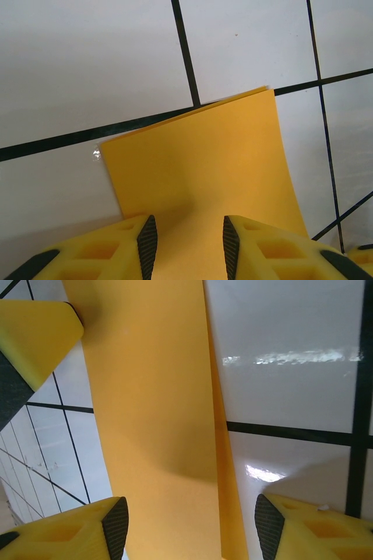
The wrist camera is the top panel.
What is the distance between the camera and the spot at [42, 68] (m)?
Its depth is about 0.076m.
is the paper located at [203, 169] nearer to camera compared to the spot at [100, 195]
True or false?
false
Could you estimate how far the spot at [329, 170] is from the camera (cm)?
Roughly 16.0cm.
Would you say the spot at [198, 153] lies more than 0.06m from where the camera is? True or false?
true
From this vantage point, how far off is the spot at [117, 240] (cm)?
7.0cm or so.
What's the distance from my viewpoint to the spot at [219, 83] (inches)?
Around 4.4in.
